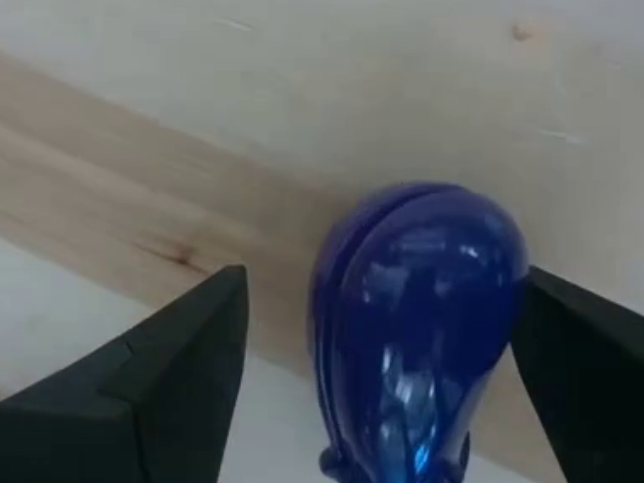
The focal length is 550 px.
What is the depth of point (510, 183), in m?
0.110
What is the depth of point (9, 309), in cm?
12.2
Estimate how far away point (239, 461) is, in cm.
12.7
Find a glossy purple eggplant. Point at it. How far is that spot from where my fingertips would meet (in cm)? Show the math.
Where the fingertips would meet: at (378, 283), depth ≈ 10.9 cm
Glossy purple eggplant: at (421, 268), depth ≈ 8.9 cm
Ahead = object depth − fingertip depth = 8.9 − 10.9 = -2.0 cm
Right of the fingertips ≈ 0.5 cm
Down from the fingertips ≈ -0.6 cm
Total distance = √(ahead² + right² + down²) = √((-2.0)² + 0.5² + (-0.6)²) = 2.1 cm
